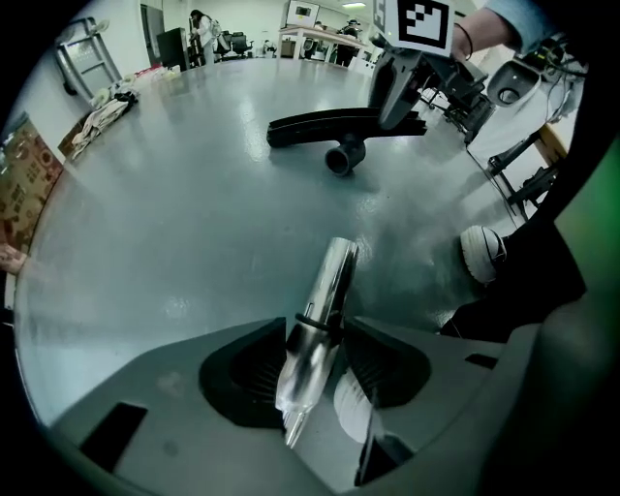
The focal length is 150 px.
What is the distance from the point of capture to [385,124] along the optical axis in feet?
0.488

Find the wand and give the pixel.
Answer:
(329, 282)
